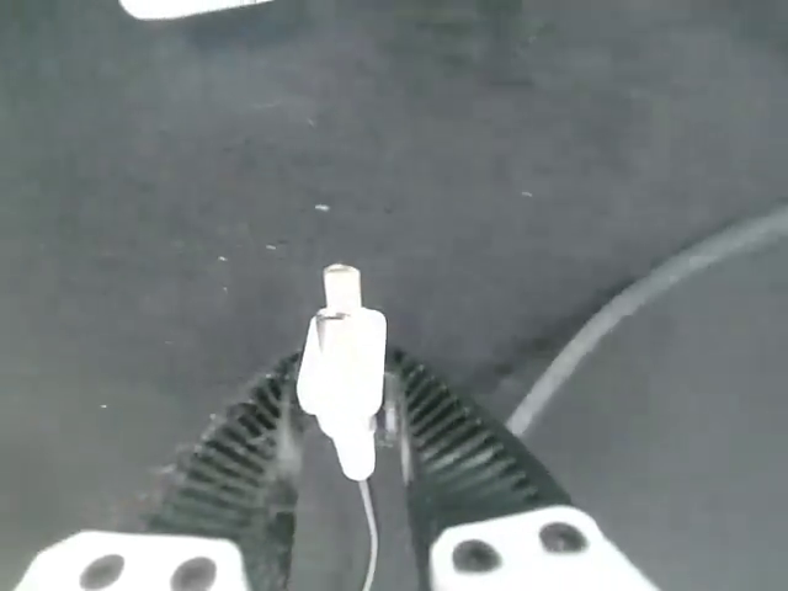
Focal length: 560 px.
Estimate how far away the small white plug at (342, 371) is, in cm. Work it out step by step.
True size ≈ 1.7 cm
Opposite edges: (301, 367), (383, 376)
Size in the image = √((383 - 301)² + (376 - 367)²) = 82 px
Depth = focal length × true size / size in the image = 560 × 1.7 / 82 = 11.6 cm
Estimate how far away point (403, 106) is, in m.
0.132
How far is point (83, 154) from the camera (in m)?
0.135
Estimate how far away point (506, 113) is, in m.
0.133
